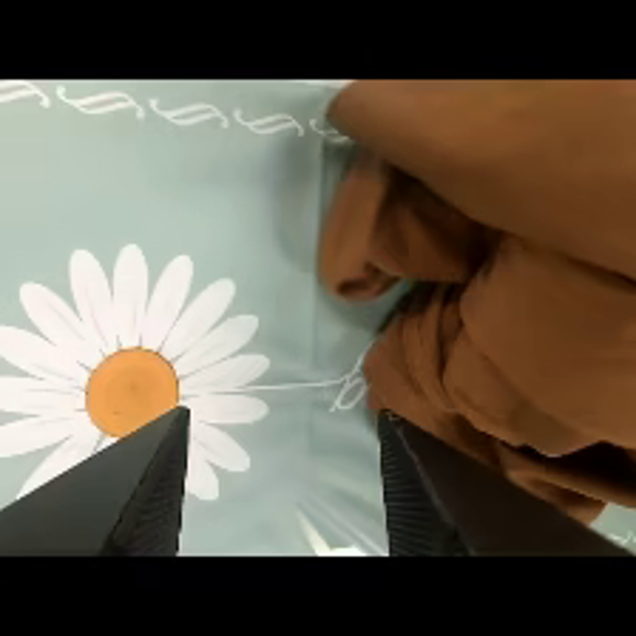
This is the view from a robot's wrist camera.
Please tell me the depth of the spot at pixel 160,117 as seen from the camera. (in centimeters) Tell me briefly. Roughly 26.6 centimetres.
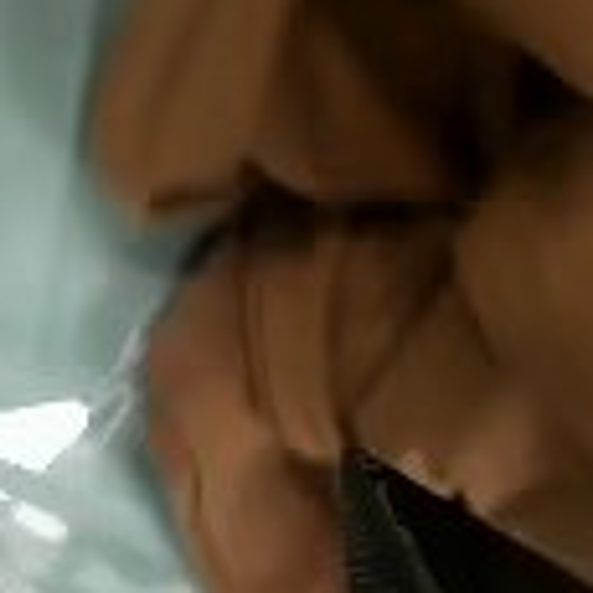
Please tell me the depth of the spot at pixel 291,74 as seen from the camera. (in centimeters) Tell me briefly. Roughly 21.3 centimetres.
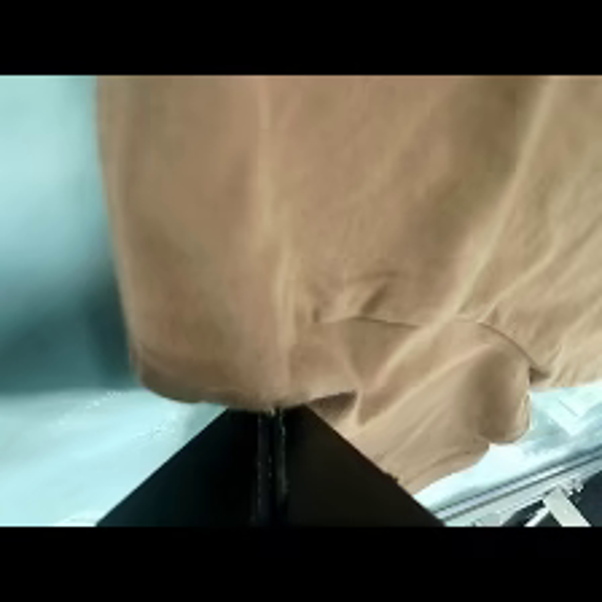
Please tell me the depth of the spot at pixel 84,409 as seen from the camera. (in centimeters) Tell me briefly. Roughly 14.4 centimetres.
